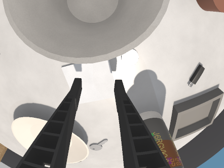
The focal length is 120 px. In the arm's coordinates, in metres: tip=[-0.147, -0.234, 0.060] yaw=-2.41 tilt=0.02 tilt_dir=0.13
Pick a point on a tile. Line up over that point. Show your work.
Tile: pixel (92, 80)
Going straight down, the gripper lands at: (98, 74)
Error right in the picture ≈ -0.008 m
Error up in the picture ≈ -0.009 m
Picture right, in the arm's axes = (cos(yaw), sin(yaw)) = (cos(-2.41), sin(-2.41)) = (-0.744, -0.668)
Picture up, in the arm's axes = (-sin(yaw), cos(yaw)) = (0.668, -0.744)
Move = error right × picture right + error up × picture up = -0.008 × (-0.744, -0.668) + (-0.009) × (0.668, -0.744) = (0.000, 0.012) m
Goal = tip + move = (-0.147, -0.234) + (0.000, 0.012) = (-0.147, -0.222) m
Distance to move = √(0.000² + 0.012²) = 0.012 m
Lined up before moving (within 0.02 m)? 0.012 < 0.02, so yes
